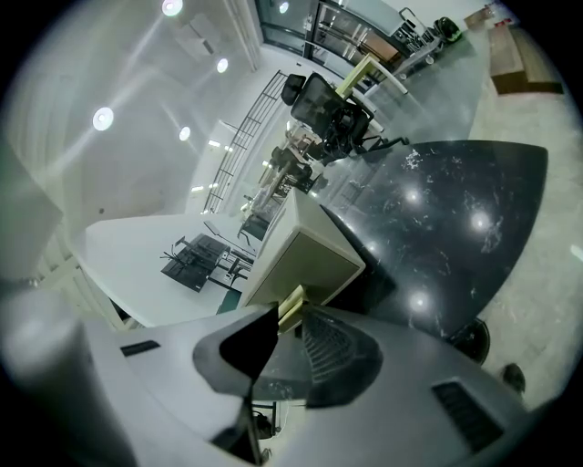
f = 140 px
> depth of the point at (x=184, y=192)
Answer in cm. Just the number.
531.3
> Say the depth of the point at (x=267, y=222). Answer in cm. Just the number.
310.5
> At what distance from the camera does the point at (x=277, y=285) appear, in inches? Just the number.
4.0
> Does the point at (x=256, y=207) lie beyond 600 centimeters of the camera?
No.
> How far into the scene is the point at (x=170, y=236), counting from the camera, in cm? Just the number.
206.7
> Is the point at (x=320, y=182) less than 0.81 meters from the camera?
Yes.
